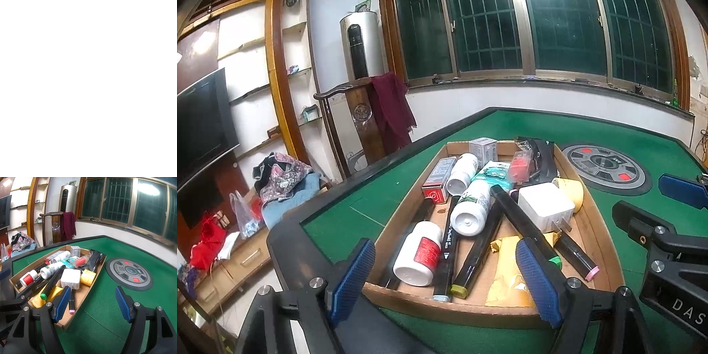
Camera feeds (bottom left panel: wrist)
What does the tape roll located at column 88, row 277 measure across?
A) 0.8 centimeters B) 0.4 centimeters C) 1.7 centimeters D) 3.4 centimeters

D)

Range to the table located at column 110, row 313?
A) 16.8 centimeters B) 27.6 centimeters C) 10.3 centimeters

A)

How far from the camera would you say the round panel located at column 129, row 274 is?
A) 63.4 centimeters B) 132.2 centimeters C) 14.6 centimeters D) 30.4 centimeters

D)

